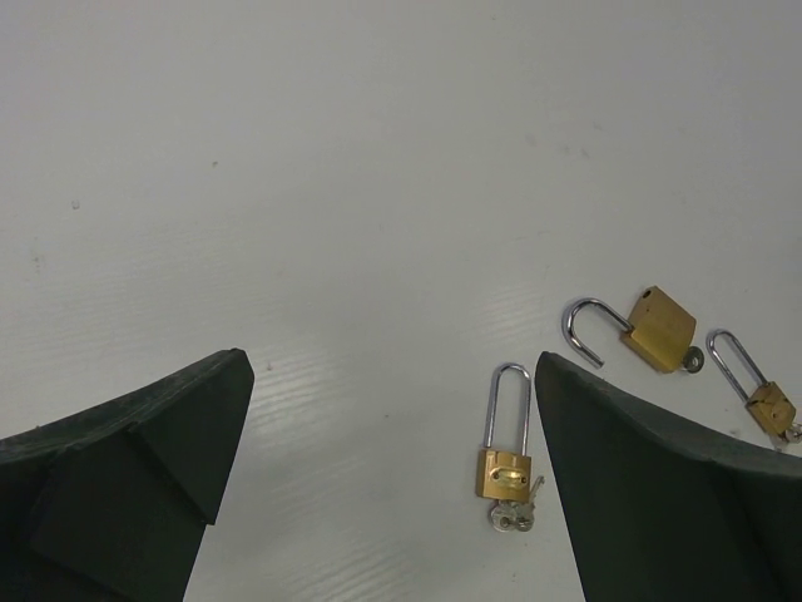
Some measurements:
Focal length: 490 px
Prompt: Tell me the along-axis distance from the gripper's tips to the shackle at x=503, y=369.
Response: About 0.079 meters

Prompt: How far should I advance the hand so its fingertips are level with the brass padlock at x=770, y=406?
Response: About 0.083 meters

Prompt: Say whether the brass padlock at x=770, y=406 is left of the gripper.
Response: Nope

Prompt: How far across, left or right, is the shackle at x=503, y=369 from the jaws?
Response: 0.063 meters to the right

